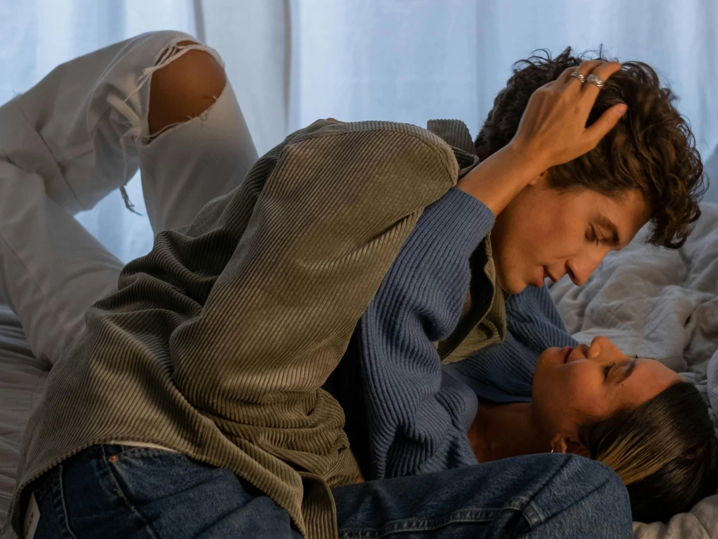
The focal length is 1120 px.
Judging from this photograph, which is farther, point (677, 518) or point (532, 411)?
point (532, 411)

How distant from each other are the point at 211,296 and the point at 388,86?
6.14 ft

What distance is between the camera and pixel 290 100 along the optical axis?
266 centimetres

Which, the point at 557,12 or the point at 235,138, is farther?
the point at 557,12

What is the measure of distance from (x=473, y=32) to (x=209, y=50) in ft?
3.77

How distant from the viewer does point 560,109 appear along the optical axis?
1.17 meters

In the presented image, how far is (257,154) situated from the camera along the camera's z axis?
203 cm

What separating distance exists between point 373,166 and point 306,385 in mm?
207

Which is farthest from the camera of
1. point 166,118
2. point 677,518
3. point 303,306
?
point 166,118

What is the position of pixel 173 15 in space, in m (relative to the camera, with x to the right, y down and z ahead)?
(-0.44, -0.60, 2.63)

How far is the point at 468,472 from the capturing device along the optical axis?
110 centimetres

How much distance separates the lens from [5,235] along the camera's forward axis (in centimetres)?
171

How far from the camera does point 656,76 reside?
131 cm

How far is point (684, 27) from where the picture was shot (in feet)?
9.39

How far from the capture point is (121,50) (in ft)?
5.85

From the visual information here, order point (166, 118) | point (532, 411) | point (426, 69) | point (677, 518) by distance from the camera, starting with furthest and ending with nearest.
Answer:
1. point (426, 69)
2. point (166, 118)
3. point (532, 411)
4. point (677, 518)

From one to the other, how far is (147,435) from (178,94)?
0.91 meters

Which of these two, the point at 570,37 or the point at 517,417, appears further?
the point at 570,37

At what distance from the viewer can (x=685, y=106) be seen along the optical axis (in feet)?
9.63

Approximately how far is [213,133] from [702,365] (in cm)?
81

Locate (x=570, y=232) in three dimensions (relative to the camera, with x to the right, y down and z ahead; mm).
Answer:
(235, -41, 1259)

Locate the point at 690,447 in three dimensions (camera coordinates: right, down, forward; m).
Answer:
(0.35, 0.19, 1.22)

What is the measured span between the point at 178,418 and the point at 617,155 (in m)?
0.58
